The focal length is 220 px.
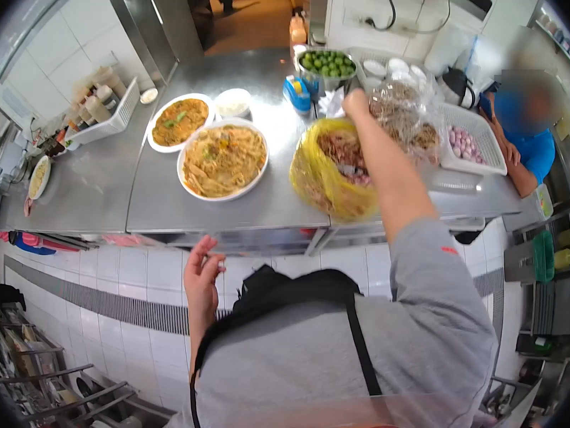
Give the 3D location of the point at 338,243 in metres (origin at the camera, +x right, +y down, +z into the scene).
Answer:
(0.291, 0.158, 1.153)

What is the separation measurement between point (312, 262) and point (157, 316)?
1176 mm

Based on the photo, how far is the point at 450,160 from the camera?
0.47 m

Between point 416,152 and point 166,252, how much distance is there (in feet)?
5.21

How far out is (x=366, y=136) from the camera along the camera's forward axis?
36.2cm

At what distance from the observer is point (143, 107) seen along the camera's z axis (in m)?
0.63

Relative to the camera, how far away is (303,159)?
1.475 ft

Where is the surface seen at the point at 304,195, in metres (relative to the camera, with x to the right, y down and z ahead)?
(0.043, -0.040, 0.483)

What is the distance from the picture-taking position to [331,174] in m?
0.41

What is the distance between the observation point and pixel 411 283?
0.601 feet

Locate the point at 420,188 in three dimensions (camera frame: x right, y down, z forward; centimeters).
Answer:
(18.3, -3.4, 25.4)

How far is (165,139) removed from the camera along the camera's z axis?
555 millimetres

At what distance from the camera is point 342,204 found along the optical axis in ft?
1.44

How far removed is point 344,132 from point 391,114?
0.388 ft

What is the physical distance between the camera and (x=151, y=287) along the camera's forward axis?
129.1 centimetres
